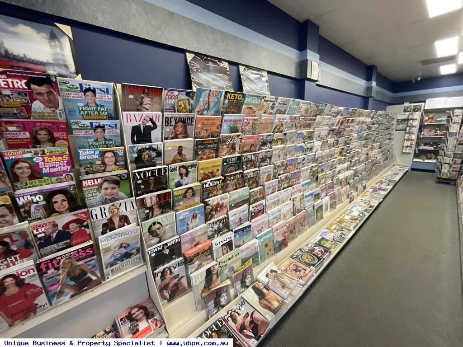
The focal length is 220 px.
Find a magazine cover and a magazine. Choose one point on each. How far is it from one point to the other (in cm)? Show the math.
Magazine cover: at (38, 166), depth: about 71.3 cm
Magazine: at (47, 201), depth: about 73.1 cm
Difference across the image: about 11.9 cm
Depth difference = 73.1 - 71.3 = 1.8 cm
Distance = sqrt(difference across the image^2 + depth difference^2) = sqrt(11.9^2 + 1.8^2) = 12.0 cm
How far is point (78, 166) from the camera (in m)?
0.816
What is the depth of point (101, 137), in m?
0.827
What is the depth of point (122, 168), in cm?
87.3
